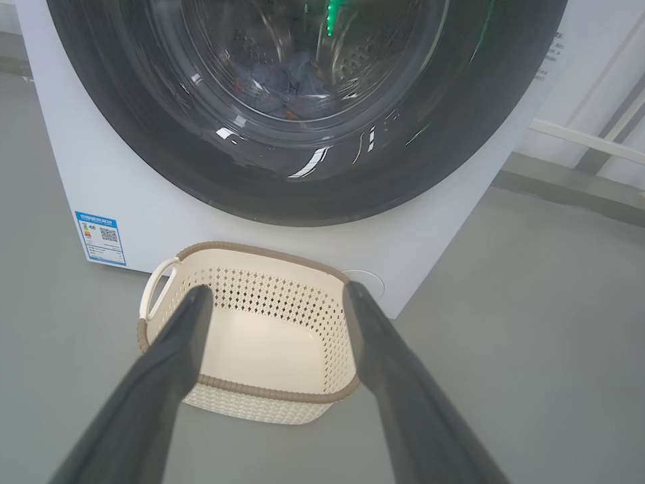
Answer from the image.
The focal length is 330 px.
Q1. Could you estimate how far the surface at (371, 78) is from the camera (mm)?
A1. 381 millimetres

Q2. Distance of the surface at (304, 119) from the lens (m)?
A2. 0.411 metres

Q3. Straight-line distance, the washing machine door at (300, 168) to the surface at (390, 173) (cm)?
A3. 10.5 centimetres

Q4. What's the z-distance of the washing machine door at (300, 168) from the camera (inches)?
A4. 15.6 inches

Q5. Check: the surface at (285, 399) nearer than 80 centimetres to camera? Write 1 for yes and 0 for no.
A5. 1

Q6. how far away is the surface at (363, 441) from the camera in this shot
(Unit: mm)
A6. 468 millimetres

